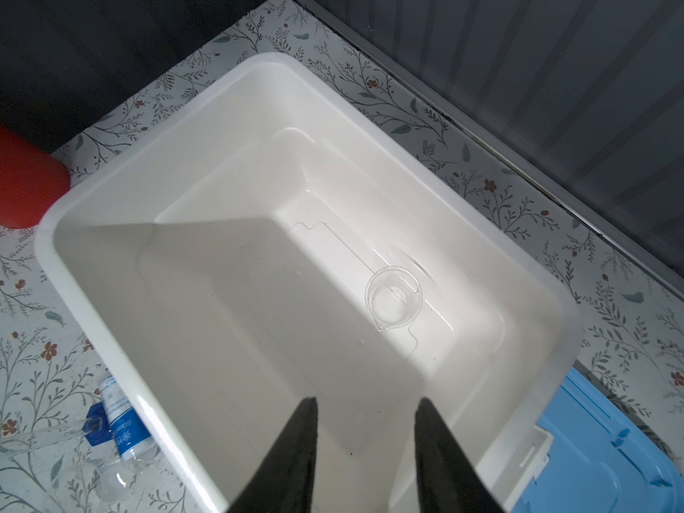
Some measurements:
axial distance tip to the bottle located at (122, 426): 128 millimeters.
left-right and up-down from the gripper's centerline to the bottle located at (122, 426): 248 millimeters left / 196 millimeters down.
